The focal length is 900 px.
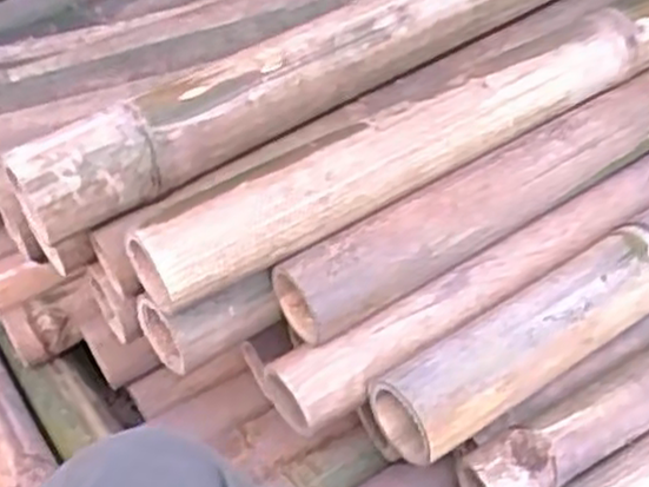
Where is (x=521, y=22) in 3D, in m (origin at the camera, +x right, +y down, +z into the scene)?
(0.166, -0.186, 0.754)

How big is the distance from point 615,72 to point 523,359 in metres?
0.255

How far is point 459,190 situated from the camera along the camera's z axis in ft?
2.130

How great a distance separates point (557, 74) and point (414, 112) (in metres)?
0.125

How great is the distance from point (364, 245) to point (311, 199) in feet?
0.155

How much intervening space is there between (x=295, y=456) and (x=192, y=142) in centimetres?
27.6

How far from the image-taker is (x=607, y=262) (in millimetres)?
634

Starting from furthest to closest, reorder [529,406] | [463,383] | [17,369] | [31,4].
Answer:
[31,4] > [17,369] > [529,406] > [463,383]

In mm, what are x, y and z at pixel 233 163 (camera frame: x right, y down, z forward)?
(-65, -57, 651)

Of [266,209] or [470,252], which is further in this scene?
[470,252]

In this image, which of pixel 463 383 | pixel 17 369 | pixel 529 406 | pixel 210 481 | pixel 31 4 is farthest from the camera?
pixel 31 4

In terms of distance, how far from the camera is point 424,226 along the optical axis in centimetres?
63.4

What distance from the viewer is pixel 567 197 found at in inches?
27.49

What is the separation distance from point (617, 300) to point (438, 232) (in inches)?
5.39

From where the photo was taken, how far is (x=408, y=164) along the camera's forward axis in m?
0.638

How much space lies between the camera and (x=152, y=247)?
22.65 inches

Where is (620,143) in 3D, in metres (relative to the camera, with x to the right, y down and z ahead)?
(0.234, -0.079, 0.700)

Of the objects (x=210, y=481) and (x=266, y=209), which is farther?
(x=266, y=209)

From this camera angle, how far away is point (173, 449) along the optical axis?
436mm

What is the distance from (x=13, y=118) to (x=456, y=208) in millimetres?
500

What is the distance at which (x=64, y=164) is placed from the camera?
0.588 metres

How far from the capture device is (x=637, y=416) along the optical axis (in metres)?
0.603
